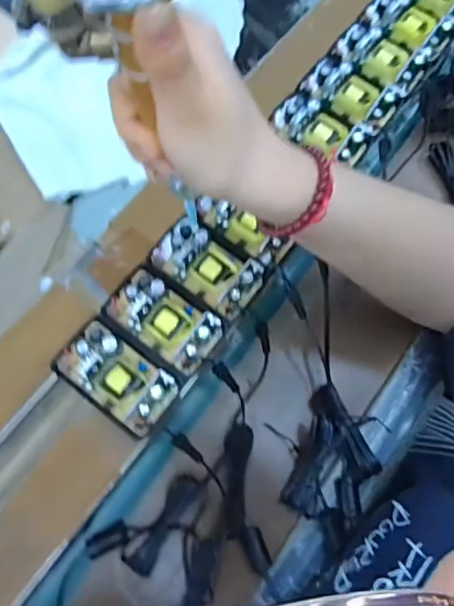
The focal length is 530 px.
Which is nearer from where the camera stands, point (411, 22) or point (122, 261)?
point (122, 261)

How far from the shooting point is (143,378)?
13.71 inches

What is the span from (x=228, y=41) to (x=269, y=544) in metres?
0.446

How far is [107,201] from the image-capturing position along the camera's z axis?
470 mm

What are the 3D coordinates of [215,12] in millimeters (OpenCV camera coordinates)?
(-10, -285, 490)

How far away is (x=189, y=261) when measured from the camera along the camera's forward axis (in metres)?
0.368

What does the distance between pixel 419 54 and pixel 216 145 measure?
29.2cm

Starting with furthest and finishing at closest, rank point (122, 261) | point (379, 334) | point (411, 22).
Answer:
point (379, 334) > point (411, 22) > point (122, 261)

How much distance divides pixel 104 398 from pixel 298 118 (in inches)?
10.05

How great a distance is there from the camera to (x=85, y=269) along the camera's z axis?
1.270 ft

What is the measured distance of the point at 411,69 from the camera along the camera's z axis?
0.429 metres

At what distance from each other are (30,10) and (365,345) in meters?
0.466

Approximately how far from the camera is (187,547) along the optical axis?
15.09 inches

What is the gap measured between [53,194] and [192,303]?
17.0cm

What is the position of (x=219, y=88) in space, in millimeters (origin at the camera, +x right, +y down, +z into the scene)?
(-3, -96, 225)

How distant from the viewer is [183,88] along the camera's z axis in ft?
0.672

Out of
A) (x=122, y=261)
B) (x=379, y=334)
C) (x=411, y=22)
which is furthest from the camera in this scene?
(x=379, y=334)

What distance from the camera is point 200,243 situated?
376mm

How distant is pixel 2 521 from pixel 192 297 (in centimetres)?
19.1

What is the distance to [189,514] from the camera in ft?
1.273

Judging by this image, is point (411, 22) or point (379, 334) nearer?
point (411, 22)

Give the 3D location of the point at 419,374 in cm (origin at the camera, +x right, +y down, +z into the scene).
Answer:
(15.0, 5.3, 41.2)
